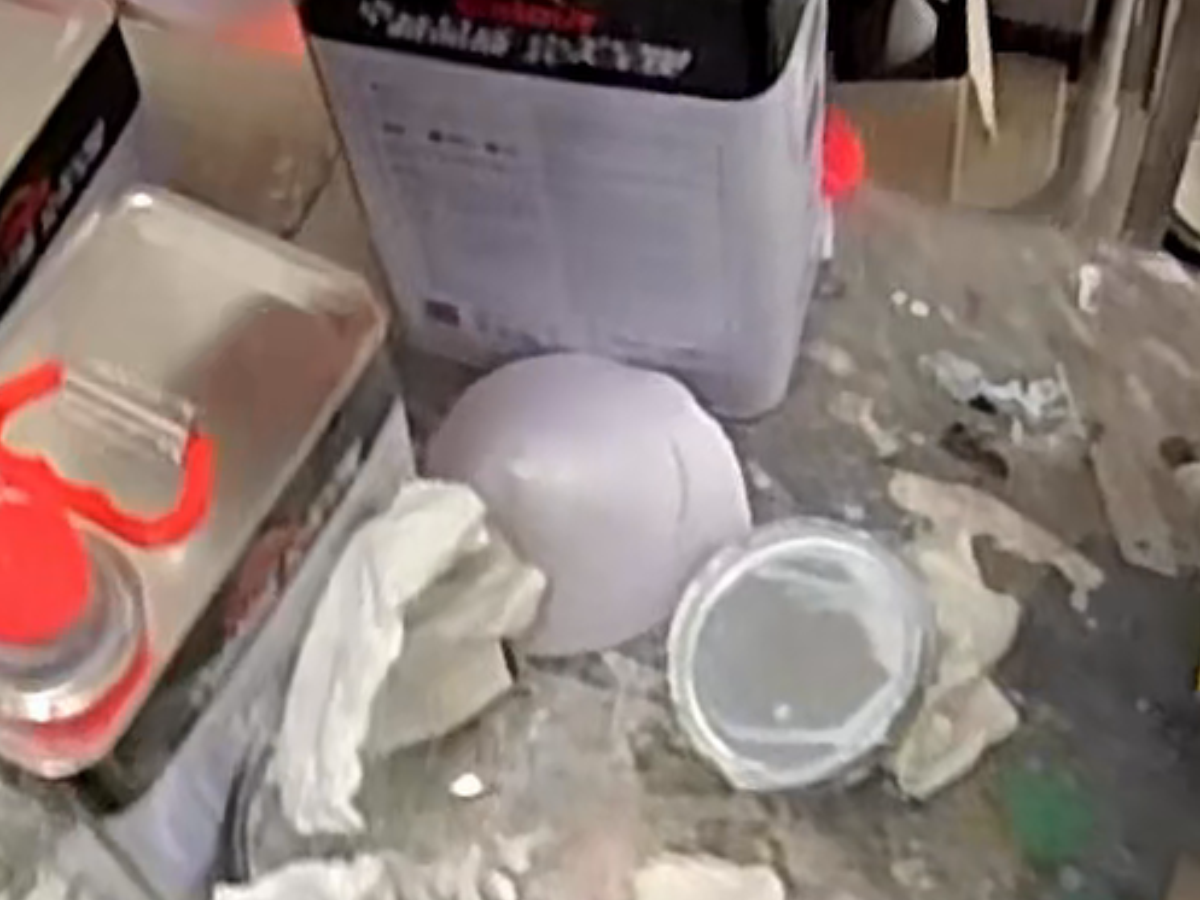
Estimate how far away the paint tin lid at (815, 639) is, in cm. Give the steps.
Edge pixels: (799, 517), (799, 791)
Real span ~ 9.7 cm
Apparent span = 791 - 517 = 274 px
Focal length ~ 1770 px
Distance = focal length * real span / apparent span = 1770 * 9.7 / 274 = 62.7 cm
